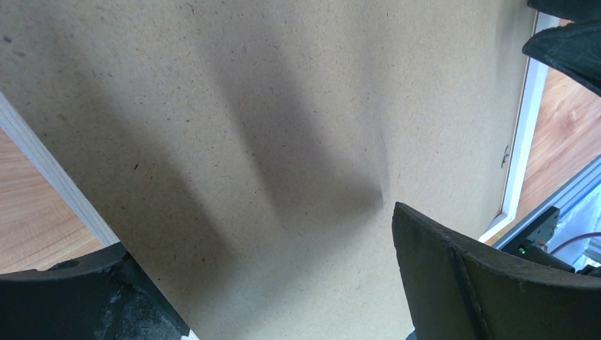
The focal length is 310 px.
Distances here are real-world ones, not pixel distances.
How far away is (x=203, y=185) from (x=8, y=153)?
0.290 ft

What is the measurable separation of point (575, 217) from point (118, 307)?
27.32 inches

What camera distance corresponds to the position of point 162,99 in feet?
0.27

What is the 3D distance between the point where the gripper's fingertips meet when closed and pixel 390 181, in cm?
5.3

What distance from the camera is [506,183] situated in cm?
32.4

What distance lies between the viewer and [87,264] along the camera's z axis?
0.241ft

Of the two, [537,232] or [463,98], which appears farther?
[537,232]

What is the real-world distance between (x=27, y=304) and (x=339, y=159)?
0.11 metres

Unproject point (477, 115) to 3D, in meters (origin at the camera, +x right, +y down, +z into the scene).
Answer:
(0.124, -0.041, 0.220)

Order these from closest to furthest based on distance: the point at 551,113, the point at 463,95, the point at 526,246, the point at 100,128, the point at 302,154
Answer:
the point at 100,128, the point at 302,154, the point at 463,95, the point at 551,113, the point at 526,246

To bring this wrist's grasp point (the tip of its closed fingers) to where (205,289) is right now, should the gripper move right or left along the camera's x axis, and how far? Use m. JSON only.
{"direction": "left", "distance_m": 0.035}

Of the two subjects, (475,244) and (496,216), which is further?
(496,216)

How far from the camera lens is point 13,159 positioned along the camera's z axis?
0.397 feet

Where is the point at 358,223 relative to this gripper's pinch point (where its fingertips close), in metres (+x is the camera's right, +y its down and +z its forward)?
(0.029, 0.009, 0.010)

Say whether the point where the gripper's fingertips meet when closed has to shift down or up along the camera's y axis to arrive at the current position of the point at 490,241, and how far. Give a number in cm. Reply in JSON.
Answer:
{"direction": "down", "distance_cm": 7.1}

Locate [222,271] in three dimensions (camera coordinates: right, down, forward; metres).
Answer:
(-0.031, 0.037, 0.113)

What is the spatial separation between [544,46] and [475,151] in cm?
8.4

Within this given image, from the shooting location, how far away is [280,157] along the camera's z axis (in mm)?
114

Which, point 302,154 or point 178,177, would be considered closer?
point 178,177

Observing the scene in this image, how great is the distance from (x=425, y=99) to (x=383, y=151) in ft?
0.14

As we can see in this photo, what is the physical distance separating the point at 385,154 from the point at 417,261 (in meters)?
0.06

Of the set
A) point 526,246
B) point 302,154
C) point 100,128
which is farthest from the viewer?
point 526,246

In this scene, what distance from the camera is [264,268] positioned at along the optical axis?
0.13m

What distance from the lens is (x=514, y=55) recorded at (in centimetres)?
23.3

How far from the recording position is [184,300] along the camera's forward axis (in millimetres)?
108

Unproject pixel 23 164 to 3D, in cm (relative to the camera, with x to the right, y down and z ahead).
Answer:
(-11.5, -0.3, 12.3)

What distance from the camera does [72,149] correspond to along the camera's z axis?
2.98 inches
